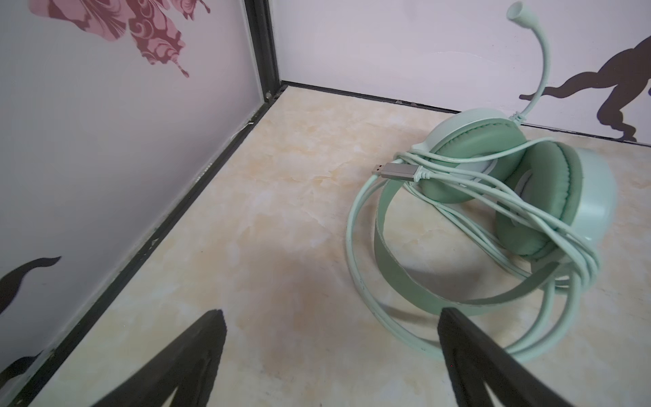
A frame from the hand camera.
Q: depth check: point (540, 360) vs point (328, 174), which is farther
Use a full sentence.
A: As for point (540, 360) and point (328, 174), the farther away is point (328, 174).
Q: How far is point (215, 113) located from point (540, 360)? Use a full sentence.
A: From point (215, 113) to point (540, 360) it is 459 millimeters.
Q: If I drew a straight line from point (369, 118) to point (311, 275), how long would it be? Use a full sentence.
A: Measured point to point, point (369, 118) and point (311, 275) are 266 millimeters apart.
Q: Using depth, how far is point (296, 127) from point (474, 56)? Use a full sentence.
A: In the real scene, point (296, 127) and point (474, 56) are separated by 308 millimeters, point to point.
Q: Depth check: which is nearer the camera, point (311, 275) or point (296, 127)? Use a full sentence.
A: Looking at point (311, 275) and point (296, 127), what sits nearer the lens is point (311, 275).
Q: Estimate how far from the lens point (369, 118) is. Use a full sentence.
A: In camera coordinates, point (369, 118) has a depth of 381 millimeters.
Q: Camera distance of point (474, 56)? Use a full sentence.
A: In this image, the depth of point (474, 56) is roughly 369 millimeters.
Q: What's the depth to point (215, 113)? Use a full sentence.
A: The camera's distance to point (215, 113) comes out to 361 millimeters.
